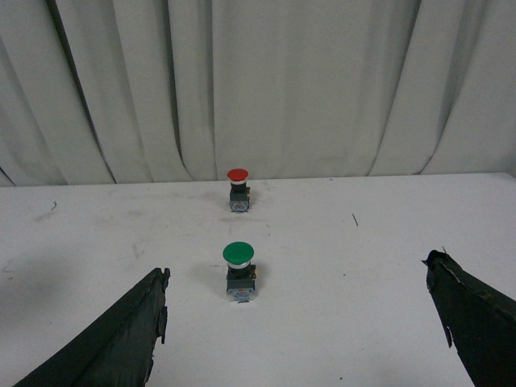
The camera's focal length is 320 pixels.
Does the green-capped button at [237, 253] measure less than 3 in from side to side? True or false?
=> true
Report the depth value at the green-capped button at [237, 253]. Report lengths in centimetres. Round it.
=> 39 cm
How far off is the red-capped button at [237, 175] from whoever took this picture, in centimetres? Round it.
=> 57 cm
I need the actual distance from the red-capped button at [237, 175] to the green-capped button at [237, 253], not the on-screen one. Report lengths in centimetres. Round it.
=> 21 cm
